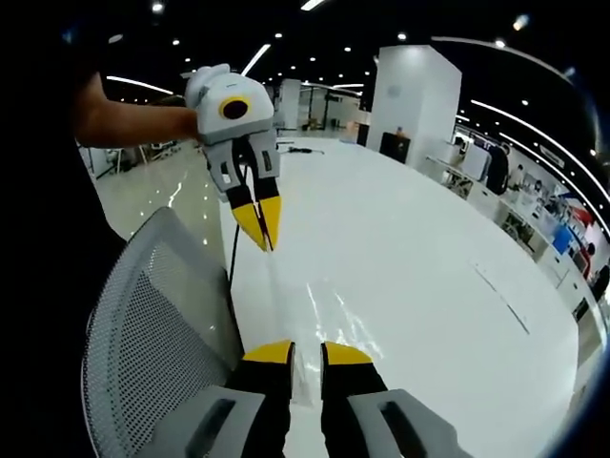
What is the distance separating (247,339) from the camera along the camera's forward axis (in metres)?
0.250

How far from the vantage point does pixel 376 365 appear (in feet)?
0.754

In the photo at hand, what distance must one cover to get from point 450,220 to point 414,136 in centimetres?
208.4

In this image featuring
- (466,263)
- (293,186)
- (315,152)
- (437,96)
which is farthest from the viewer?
(437,96)

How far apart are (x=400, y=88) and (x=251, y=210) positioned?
9.935 feet

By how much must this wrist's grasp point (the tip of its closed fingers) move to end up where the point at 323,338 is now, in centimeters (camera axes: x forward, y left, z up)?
(13.5, -1.4, -7.6)

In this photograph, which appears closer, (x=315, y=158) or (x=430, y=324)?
(x=430, y=324)

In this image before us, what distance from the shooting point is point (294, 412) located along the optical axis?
0.578ft

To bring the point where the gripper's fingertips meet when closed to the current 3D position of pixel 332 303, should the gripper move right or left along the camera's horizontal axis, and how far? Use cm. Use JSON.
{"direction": "right", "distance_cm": 3.1}

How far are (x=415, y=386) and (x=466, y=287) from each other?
11.31 inches

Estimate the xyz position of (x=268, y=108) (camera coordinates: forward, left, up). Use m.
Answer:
(0.164, 0.037, 0.135)

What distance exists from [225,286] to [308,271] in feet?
0.497

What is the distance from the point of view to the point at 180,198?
229.8cm

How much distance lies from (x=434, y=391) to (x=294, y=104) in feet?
21.580

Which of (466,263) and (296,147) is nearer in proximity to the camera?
(466,263)

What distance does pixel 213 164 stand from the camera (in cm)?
17.9

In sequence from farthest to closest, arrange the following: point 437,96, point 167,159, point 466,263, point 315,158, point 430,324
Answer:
1. point 167,159
2. point 437,96
3. point 315,158
4. point 466,263
5. point 430,324

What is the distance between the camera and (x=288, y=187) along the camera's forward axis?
2.151 feet

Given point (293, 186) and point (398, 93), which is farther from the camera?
point (398, 93)

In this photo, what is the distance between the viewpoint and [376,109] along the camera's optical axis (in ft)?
8.035

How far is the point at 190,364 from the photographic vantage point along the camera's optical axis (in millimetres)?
182

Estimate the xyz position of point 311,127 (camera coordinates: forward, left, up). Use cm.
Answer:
(532.5, -15.8, 353.3)

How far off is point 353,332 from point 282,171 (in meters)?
0.689

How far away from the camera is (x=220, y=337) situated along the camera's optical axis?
250 mm

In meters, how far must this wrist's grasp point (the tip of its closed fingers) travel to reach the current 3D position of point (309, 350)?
0.147

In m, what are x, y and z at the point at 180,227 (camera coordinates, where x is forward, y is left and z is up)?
(0.271, 0.196, 0.027)

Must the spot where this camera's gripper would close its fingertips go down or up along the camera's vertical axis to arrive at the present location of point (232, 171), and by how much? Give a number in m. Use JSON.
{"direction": "up", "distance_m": 0.128}
